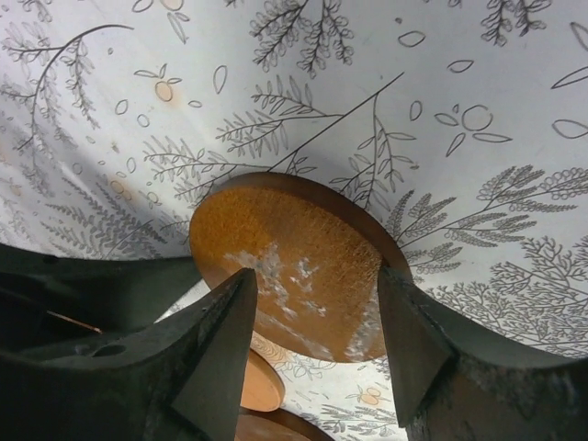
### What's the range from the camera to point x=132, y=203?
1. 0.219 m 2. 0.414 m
1.

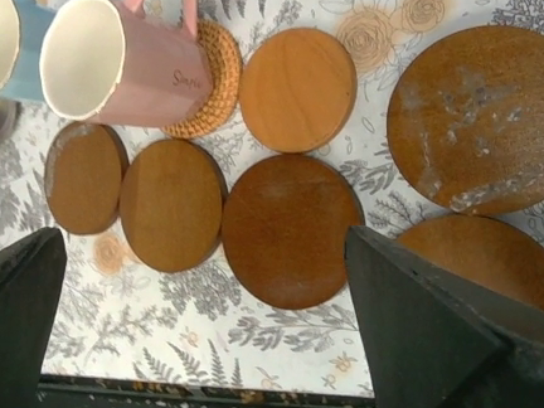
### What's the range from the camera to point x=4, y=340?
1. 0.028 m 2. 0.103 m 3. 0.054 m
2.

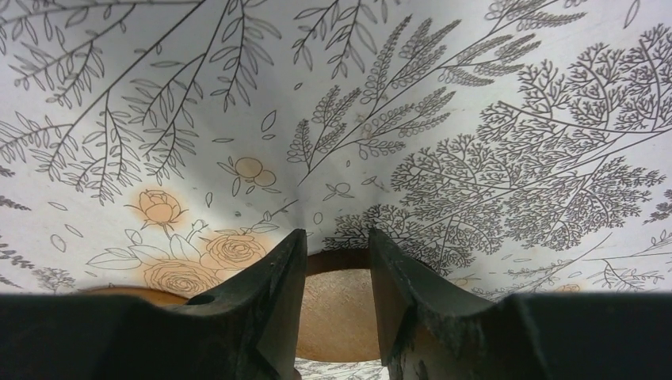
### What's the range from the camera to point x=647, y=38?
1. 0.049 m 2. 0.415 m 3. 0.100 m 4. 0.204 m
3.

